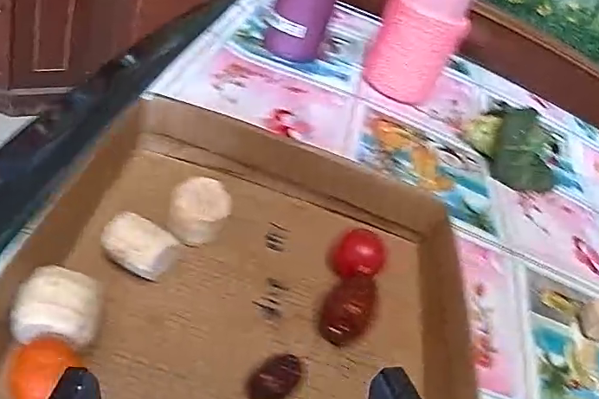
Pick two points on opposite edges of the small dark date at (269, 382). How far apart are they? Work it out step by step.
Actual size ≈ 3.0 cm
Opposite edges: (248, 398), (303, 359)
Apparent size = √((303 − 248)² + (398 − 359)²) = 67 px
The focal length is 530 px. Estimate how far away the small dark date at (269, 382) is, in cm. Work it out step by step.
Depth = focal length × actual size / apparent size = 530 × 3.0 / 67 = 23.7 cm
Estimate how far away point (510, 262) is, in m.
0.359
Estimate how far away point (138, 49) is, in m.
0.457
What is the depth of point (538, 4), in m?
1.162
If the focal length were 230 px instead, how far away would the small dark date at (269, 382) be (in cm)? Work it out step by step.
Depth = focal length × actual size / apparent size = 230 × 3.0 / 67 = 10.3 cm
